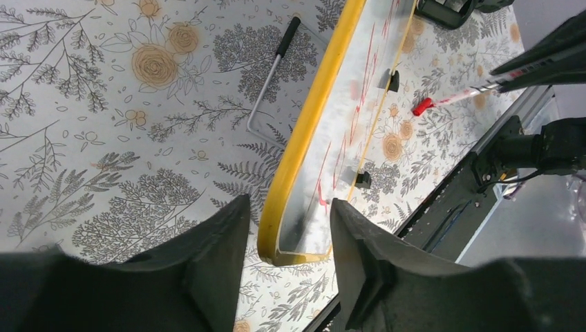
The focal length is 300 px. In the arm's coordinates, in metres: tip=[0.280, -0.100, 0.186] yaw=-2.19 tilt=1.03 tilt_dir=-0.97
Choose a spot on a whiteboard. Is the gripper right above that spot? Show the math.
Whiteboard: at (309, 114)
Spot straight below the gripper: (290, 206)
Error right in the picture ≈ -0.022 m (measured parallel to the ground, though from here the point appears right of the landing spot)
Error up in the picture ≈ 0.034 m
Picture right, in the arm's axes = (cos(yaw), sin(yaw)) = (cos(-2.19), sin(-2.19)) = (-0.580, -0.814)
Picture up, in the arm's axes = (-sin(yaw), cos(yaw)) = (0.814, -0.580)
Move = error right × picture right + error up × picture up = -0.022 × (-0.580, -0.814) + 0.034 × (0.814, -0.580) = (0.040, -0.002) m
New position = tip + move = (0.280, -0.100) + (0.040, -0.002) = (0.320, -0.102) m
Length of the move = √(0.040² + (-0.002)²) = 0.040 m
Lined up (within 0.02 m)? 0.040 ≥ 0.02, so no
